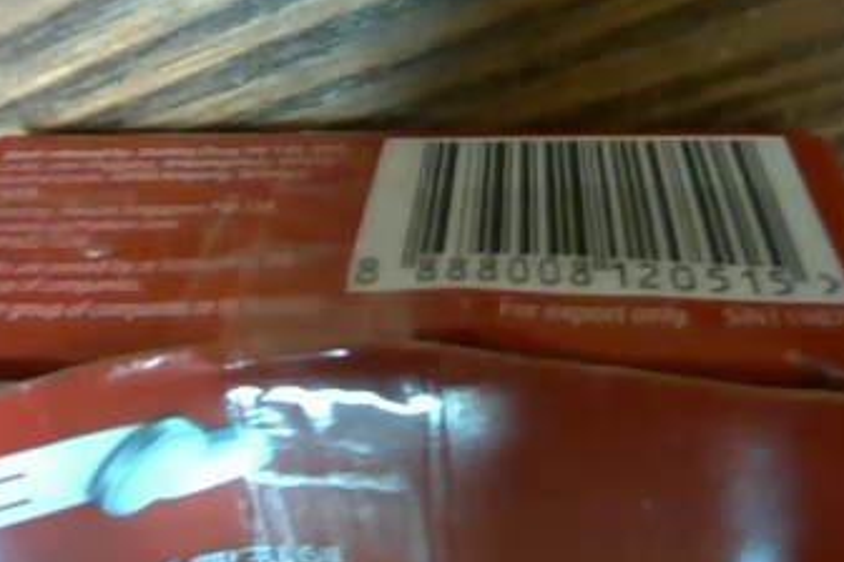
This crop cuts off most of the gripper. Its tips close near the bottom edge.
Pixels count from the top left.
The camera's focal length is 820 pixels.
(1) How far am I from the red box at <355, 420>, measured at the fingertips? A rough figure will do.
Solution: My estimate: 5 cm.
